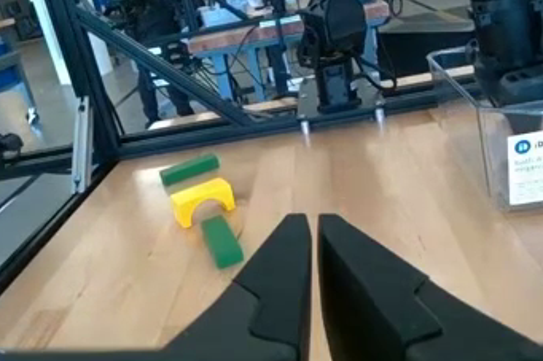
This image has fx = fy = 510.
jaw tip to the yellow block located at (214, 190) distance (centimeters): 44
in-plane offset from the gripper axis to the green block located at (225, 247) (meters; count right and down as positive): (-0.05, 0.19)
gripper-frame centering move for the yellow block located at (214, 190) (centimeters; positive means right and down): (-7, 18)
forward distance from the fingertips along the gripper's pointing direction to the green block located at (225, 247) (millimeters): 305
